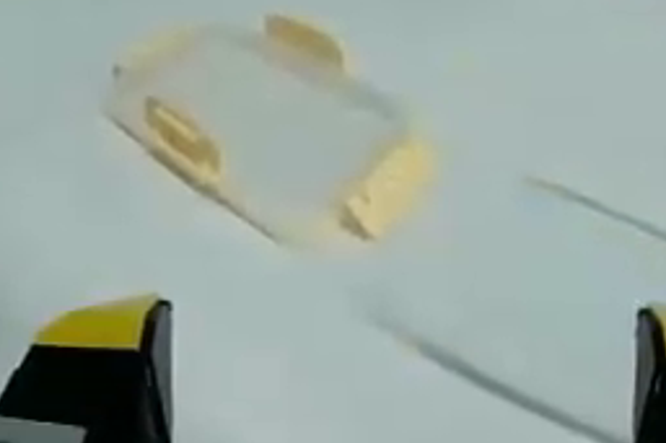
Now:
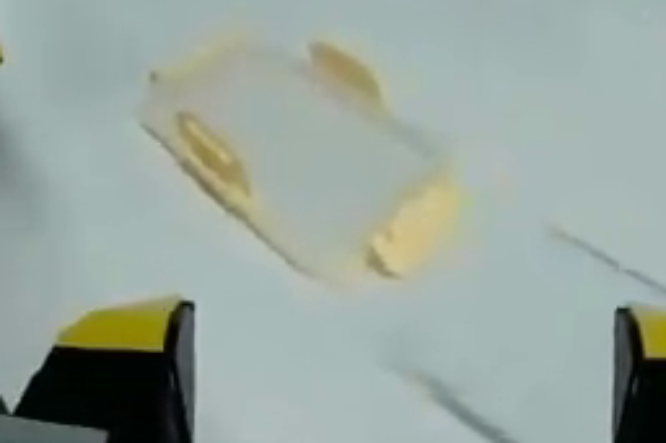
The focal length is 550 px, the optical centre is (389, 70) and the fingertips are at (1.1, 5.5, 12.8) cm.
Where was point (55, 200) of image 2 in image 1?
[27, 198]
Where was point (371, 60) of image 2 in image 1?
[334, 31]
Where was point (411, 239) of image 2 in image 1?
[384, 200]
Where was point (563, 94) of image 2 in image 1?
[524, 50]
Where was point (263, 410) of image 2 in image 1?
[242, 381]
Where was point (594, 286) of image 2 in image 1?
[575, 230]
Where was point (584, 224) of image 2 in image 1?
[556, 168]
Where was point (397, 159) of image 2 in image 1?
[362, 124]
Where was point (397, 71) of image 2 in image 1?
[357, 41]
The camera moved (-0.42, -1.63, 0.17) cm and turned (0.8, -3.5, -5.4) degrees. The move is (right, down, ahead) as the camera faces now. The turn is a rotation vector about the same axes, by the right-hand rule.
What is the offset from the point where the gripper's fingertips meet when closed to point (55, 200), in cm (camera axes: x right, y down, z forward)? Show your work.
Same point in image 1: (27, 198)
Lens distortion: too large to triangulate
Depth ≈ 25.3 cm
Right of the camera ≈ -18.1 cm
Down from the camera ≈ 7.1 cm
Offset = (right, down, depth) − fingertips = (-18.1, 7.1, 25.3) − (1.1, 5.5, 12.8) = (-19.2, 1.6, 12.5) cm
Would closing now pinch that exact spot? no
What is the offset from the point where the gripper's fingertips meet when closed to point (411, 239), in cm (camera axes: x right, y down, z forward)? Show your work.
Same point in image 1: (384, 200)
Lens distortion: too large to triangulate
Depth ≈ 25.7 cm
Right of the camera ≈ 1.1 cm
Down from the camera ≈ 8.2 cm
Offset = (right, down, depth) − fingertips = (1.1, 8.2, 25.7) − (1.1, 5.5, 12.8) = (0.0, 2.7, 12.9) cm
Would closing now pinch that exact spot? no
